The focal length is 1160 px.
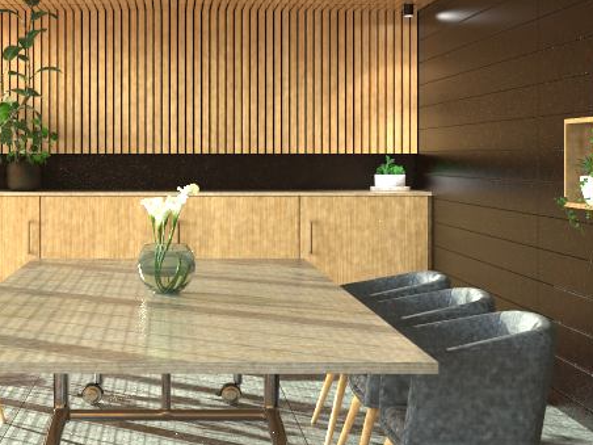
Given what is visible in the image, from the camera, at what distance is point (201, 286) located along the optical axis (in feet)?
20.1

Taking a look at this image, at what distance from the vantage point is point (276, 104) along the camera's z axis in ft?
38.1

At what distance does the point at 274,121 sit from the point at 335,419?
5478mm

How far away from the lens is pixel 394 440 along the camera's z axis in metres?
4.95

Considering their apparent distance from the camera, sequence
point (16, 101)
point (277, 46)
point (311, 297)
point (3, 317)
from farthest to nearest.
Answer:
point (277, 46)
point (16, 101)
point (311, 297)
point (3, 317)

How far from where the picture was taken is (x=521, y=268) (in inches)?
332

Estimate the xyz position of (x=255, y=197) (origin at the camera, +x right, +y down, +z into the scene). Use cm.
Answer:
(-39, -24, 1105)

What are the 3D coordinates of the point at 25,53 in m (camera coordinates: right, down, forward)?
(-2.74, -1.71, 11.52)

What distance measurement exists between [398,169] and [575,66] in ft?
14.4

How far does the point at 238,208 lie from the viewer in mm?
11040

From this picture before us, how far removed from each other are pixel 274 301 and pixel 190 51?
638cm

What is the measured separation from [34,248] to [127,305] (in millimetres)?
5787

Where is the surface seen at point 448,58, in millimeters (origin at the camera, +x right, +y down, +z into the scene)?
(1340, -1464, 10509)

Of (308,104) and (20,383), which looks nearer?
(20,383)

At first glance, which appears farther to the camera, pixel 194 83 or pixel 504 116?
pixel 194 83

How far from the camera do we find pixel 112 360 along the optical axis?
389 cm

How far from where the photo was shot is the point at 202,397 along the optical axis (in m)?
7.85

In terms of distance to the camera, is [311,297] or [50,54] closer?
[311,297]

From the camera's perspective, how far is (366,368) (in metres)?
3.95

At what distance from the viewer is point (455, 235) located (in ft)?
33.8

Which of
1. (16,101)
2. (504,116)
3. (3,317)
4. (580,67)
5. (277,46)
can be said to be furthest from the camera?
(277,46)

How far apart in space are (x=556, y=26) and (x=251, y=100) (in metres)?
4.51

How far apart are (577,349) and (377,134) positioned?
4.99 m
